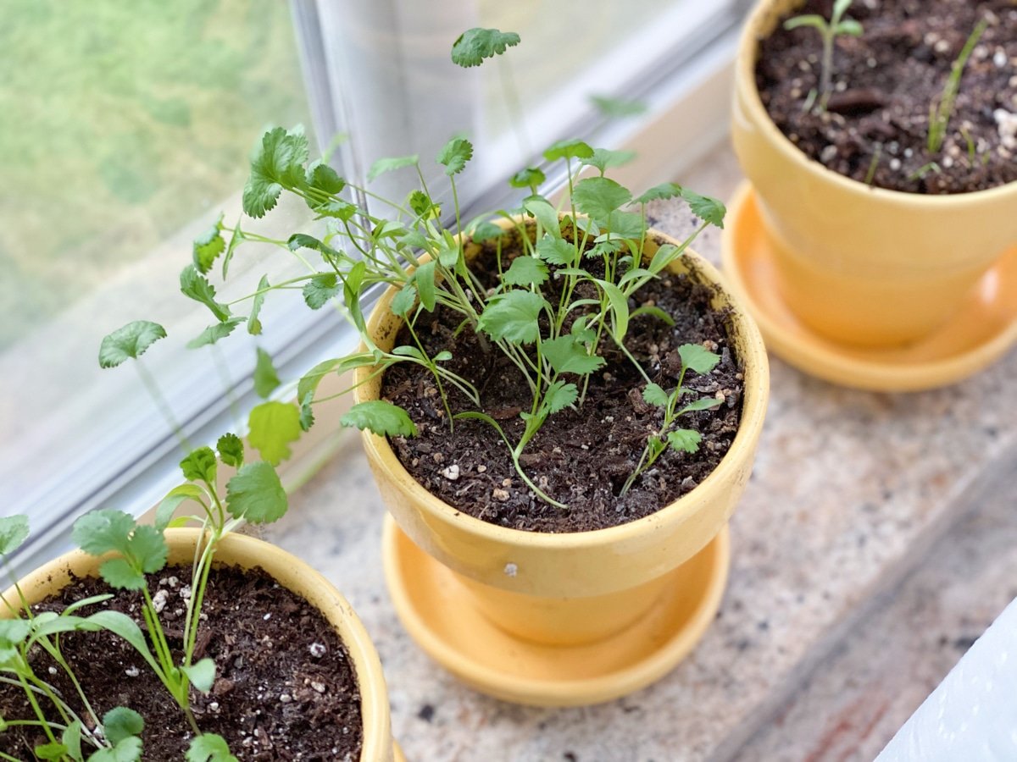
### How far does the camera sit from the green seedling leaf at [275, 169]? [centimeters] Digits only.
38.7

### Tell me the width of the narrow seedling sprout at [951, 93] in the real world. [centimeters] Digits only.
0.4

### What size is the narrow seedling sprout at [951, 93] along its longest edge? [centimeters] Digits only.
4.3

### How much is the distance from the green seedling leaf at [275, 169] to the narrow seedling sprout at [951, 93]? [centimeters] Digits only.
22.7

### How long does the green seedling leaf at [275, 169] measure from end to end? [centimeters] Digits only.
2.3

